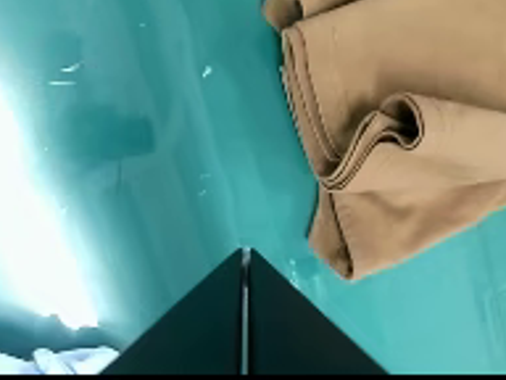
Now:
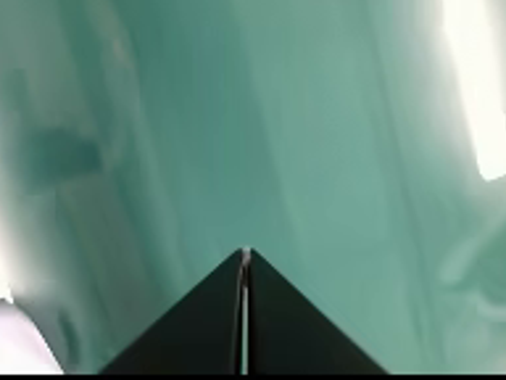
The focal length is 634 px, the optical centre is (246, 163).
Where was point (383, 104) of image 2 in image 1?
hidden
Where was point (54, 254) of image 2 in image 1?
[146, 289]
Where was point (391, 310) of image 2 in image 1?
[486, 338]
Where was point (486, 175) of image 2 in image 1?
out of view
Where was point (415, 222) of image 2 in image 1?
out of view
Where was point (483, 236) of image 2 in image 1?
out of view
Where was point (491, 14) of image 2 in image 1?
out of view
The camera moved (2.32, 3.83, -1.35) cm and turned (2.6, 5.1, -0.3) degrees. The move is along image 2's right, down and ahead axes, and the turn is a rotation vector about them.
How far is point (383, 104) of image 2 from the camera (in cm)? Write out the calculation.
Match in image 1: hidden, so can't triangulate
Depth by eye ≈ 45.5 cm
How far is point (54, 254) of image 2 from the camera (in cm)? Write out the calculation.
Match in image 1: (146, 289)
Lens distortion: small
Corrected for the turn = (146, 289) rotated by (-2.6, -5.1, 0.3) degrees = (85, 321)
Shift in y = 321 − 254 = 67 px
Pixels from centre = 321 − 163 = 158 px
Depth = (focal length × move down − pixels from centre × move ahead) / shift = (634 × 3.83 − 158 × (-1.35)) / 67 = (2428.22 − (-213.3)) / 67 = 2641.52 / 67 = 39.4 cm
